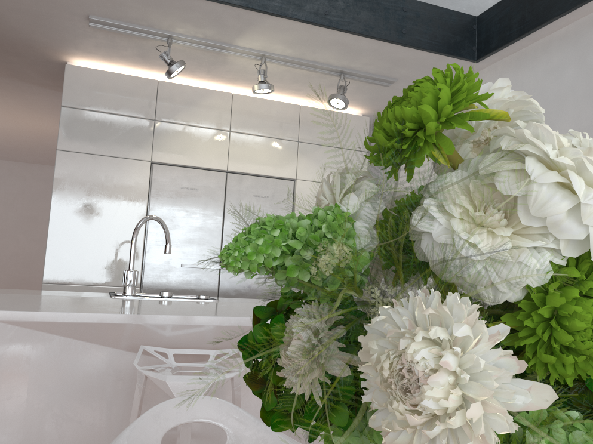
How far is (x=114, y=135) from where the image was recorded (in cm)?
379

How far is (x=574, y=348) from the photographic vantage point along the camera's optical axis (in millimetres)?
294

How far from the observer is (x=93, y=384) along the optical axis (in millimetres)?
1901

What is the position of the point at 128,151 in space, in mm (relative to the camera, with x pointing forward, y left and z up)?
(3809, 1206, 505)

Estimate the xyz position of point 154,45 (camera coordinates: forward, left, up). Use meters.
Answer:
(3.48, 0.93, 1.16)

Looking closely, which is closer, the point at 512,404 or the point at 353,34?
the point at 512,404

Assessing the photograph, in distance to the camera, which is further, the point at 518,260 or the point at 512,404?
the point at 518,260

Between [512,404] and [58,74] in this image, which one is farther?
[58,74]

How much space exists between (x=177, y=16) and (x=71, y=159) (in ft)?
4.27

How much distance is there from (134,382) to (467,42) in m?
2.85

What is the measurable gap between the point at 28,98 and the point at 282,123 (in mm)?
2350

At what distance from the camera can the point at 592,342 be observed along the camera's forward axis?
288 mm

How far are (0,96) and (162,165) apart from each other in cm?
198

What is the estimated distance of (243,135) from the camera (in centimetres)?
412

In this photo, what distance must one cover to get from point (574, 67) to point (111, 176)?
3.00m

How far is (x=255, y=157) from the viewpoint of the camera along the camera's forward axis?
13.6ft

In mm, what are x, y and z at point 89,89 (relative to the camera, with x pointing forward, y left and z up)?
(3752, 1468, 941)

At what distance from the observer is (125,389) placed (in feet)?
6.42

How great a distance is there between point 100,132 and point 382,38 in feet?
6.71

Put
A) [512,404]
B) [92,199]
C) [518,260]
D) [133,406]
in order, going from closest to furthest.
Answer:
[512,404] → [518,260] → [133,406] → [92,199]

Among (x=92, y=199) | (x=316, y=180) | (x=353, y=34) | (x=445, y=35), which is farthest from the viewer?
(x=316, y=180)

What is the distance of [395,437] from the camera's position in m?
0.25

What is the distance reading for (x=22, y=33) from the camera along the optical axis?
3.42 m
